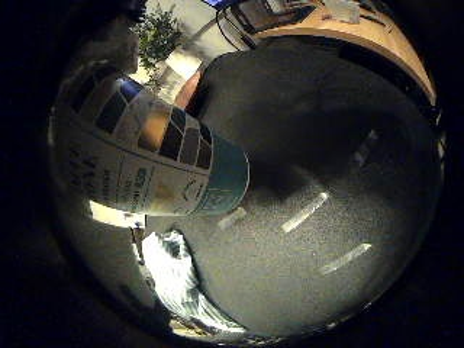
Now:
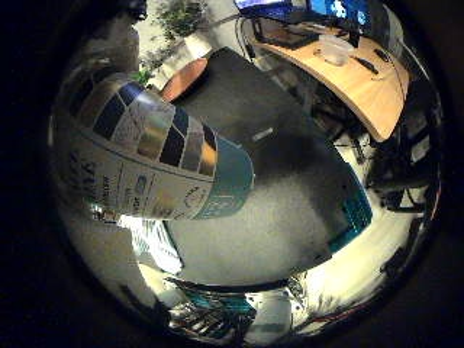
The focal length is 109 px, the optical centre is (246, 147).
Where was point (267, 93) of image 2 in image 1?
[315, 68]
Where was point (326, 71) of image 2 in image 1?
[349, 29]
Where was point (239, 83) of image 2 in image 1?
[257, 74]
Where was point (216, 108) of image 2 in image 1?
[236, 124]
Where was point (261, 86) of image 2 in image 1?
[296, 63]
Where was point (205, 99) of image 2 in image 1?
[213, 118]
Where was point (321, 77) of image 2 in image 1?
[352, 38]
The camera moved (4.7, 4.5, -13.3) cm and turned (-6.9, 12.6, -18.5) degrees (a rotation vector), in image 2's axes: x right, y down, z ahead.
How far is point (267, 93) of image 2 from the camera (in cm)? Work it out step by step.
In image 1: (315, 68)
Lens distortion: too large to triangulate
Depth: about 25.1 cm
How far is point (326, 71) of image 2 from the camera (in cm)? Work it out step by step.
In image 1: (349, 29)
Lens distortion: too large to triangulate
Depth: about 23.6 cm
